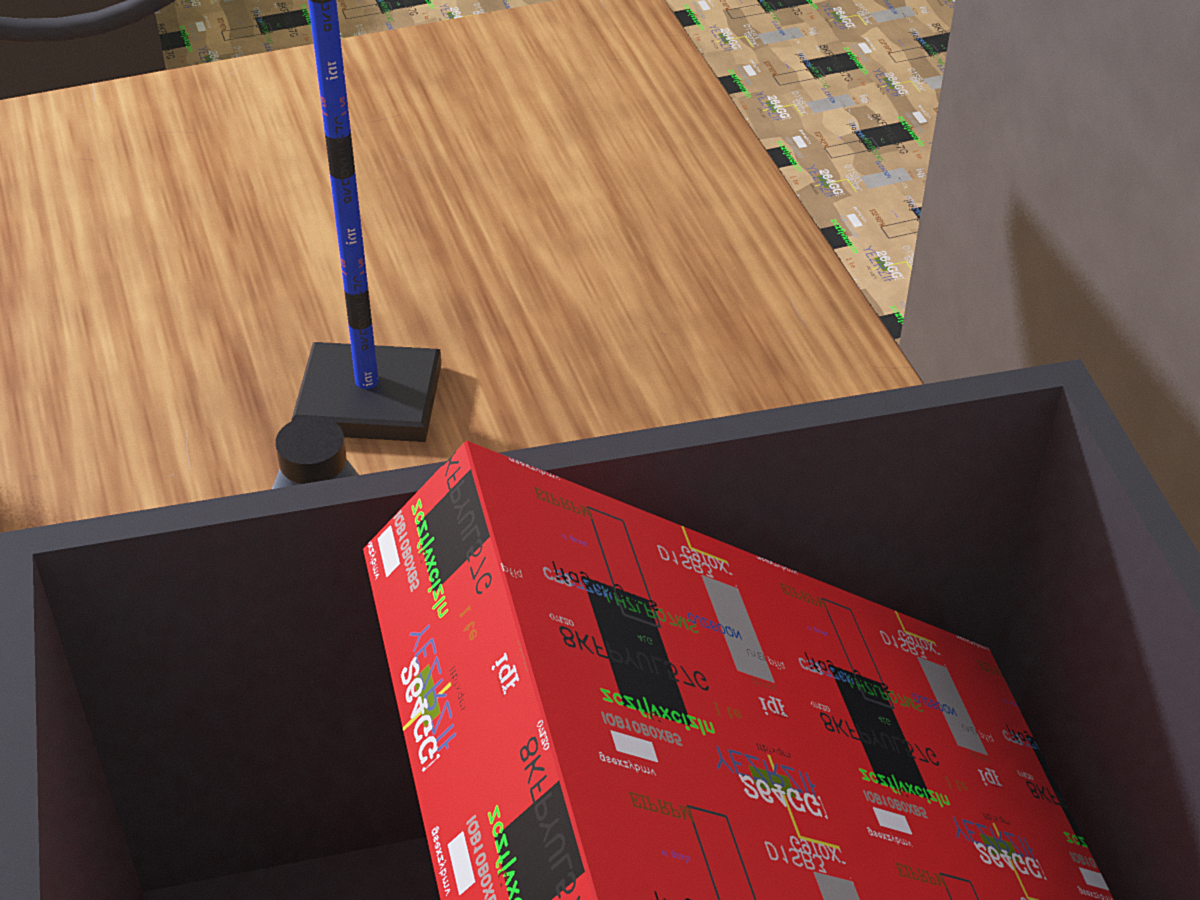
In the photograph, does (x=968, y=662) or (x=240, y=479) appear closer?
(x=968, y=662)

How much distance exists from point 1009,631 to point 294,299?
47.2 centimetres

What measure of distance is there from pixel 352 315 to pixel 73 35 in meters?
0.20

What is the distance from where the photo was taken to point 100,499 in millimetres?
944

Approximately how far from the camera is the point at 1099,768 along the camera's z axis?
0.71 metres

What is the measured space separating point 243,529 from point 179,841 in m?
0.19

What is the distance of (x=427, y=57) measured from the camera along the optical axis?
1.23 meters

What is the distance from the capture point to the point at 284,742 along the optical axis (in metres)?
0.73

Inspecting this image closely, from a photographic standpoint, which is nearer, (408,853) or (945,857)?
(945,857)

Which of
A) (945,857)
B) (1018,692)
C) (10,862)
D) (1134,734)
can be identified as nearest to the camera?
(10,862)

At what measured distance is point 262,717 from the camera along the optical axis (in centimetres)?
71.6

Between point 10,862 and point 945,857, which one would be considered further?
point 945,857

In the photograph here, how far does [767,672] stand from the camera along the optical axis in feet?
2.00

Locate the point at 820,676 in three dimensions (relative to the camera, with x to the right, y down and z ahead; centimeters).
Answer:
(7.6, 7.8, 63.3)

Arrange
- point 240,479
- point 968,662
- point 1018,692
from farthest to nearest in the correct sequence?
point 240,479 → point 1018,692 → point 968,662

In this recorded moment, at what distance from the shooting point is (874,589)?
0.75 meters

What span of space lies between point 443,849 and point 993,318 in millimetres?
1038

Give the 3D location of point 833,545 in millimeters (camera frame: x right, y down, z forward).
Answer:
(92, 37, 722)

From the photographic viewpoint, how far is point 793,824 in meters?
0.56

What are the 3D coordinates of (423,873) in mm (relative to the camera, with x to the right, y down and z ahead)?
(-76, 181, 788)

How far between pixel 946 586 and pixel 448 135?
1.761 feet

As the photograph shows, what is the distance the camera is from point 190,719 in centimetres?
70.7

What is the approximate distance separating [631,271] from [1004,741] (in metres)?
0.45
